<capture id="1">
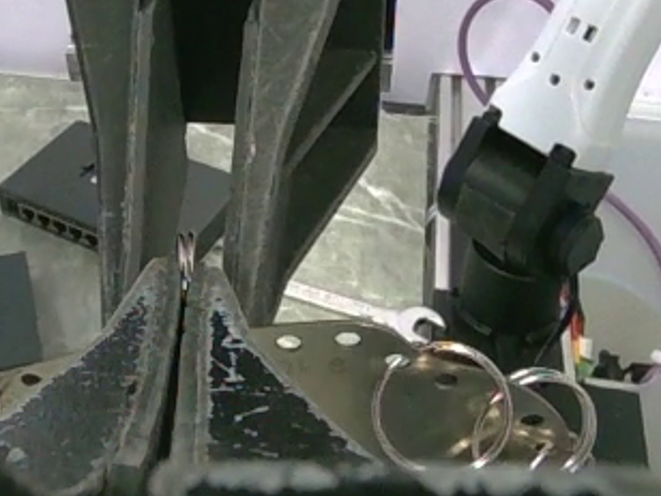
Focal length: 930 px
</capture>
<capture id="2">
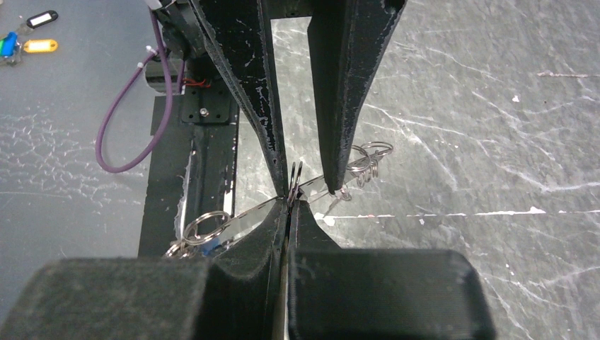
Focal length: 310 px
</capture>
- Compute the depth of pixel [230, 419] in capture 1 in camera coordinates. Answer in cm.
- Along the camera's viewing axis, pixel [230, 419] in capture 1 is 8.5cm out.
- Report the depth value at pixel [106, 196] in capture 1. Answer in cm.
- Seen from the camera, pixel [106, 196] in capture 1 lies at a depth of 16.2cm.
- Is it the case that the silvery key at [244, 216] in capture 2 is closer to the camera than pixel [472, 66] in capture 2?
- yes
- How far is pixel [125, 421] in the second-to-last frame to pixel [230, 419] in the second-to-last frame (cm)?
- Measured point to point, pixel [125, 421] in the second-to-last frame and pixel [230, 419] in the second-to-last frame are 1.0cm apart.
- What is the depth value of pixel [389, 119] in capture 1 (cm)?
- The distance between the lens and pixel [389, 119] in capture 1 is 79.6cm.
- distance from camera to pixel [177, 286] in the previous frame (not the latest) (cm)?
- Measured from the camera, pixel [177, 286] in the previous frame (not the latest) is 13.1cm away.
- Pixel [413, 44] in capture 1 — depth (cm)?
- From where the picture was taken, pixel [413, 44] in capture 1 is about 82.6cm away.
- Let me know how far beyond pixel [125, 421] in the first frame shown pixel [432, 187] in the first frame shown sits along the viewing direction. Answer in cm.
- Relative to pixel [125, 421] in the first frame shown, pixel [432, 187] in the first frame shown is further back by 65.0cm.
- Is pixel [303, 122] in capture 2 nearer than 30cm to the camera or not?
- no
